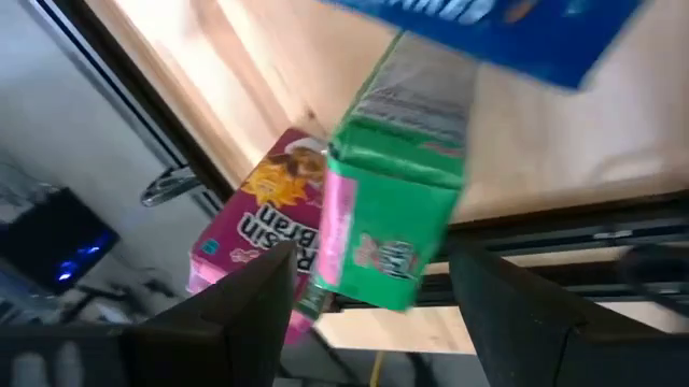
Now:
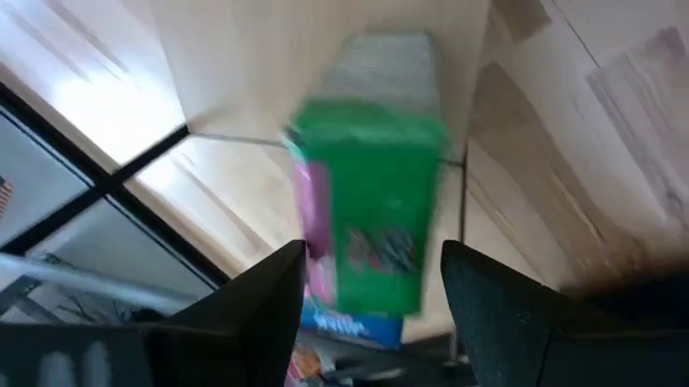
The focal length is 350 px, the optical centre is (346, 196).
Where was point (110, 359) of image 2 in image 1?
on the gripper
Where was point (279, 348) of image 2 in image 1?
on the gripper
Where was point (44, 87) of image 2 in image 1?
out of view
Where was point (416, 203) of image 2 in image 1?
moved
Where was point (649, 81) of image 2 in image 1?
out of view
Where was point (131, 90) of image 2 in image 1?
out of view
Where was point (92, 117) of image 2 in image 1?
out of view
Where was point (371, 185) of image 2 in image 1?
moved
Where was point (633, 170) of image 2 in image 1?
out of view
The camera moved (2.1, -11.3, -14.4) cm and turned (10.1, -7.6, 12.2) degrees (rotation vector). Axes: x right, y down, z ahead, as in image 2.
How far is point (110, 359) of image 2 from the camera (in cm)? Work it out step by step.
Match in image 1: it moves with the camera, so can't triangulate
Depth ≈ 3.5 cm
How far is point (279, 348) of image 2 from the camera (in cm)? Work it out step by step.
Match in image 1: it moves with the camera, so can't triangulate
Depth ≈ 7.6 cm
